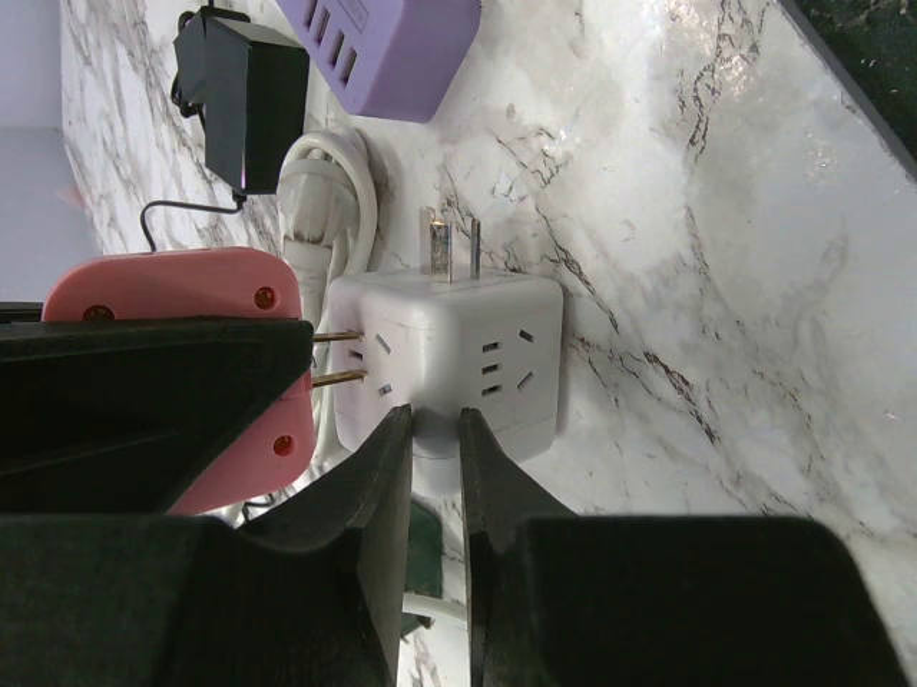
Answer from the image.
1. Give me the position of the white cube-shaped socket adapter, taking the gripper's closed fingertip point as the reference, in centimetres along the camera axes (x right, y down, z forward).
[0.5, -2.0, -0.6]
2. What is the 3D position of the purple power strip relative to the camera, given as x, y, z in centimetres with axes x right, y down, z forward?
[-2.3, -9.2, 17.5]
